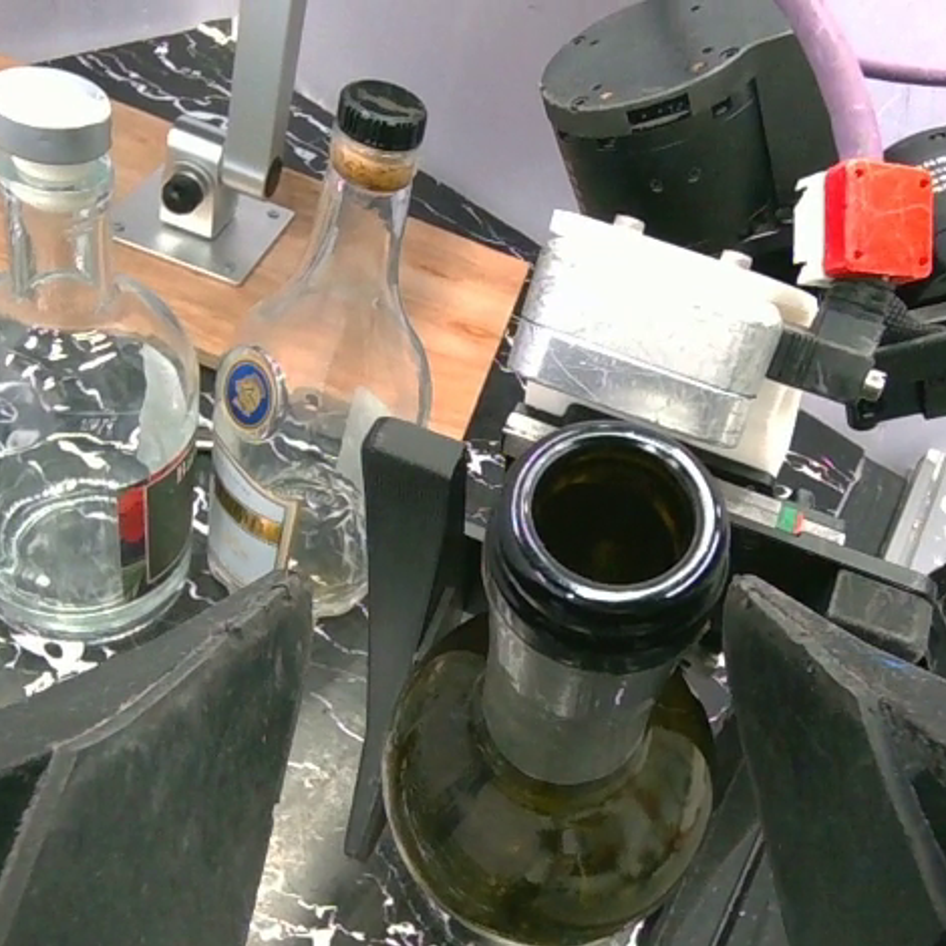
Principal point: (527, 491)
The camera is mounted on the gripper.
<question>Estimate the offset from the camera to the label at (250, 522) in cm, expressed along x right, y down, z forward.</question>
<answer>-11.9, 1.3, 37.5</answer>
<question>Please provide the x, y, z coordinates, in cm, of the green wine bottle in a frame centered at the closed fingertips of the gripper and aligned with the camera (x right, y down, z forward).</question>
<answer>0.5, 2.4, -1.1</answer>
